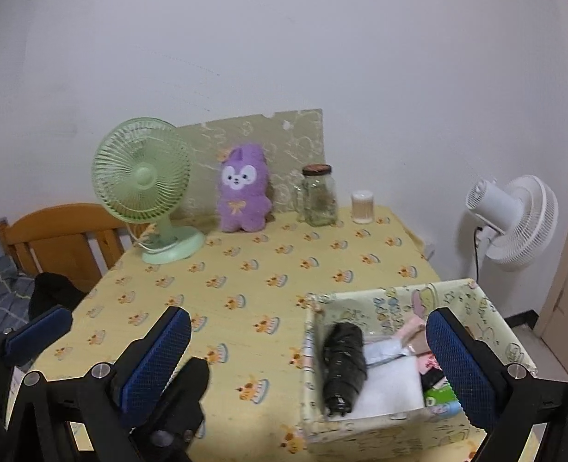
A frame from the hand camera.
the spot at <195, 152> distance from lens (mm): 753
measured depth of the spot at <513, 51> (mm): 541
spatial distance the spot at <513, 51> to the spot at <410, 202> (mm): 643
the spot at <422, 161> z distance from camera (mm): 729
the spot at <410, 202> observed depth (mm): 781
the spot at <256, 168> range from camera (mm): 697
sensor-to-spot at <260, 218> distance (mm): 707
